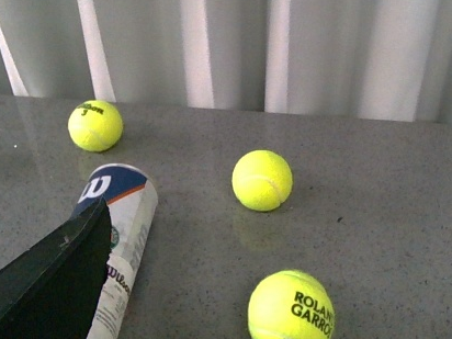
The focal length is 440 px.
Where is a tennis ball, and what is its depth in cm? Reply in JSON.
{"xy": [290, 307], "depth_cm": 31.4}
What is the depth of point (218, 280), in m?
0.41
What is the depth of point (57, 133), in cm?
62.6
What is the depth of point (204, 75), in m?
0.67
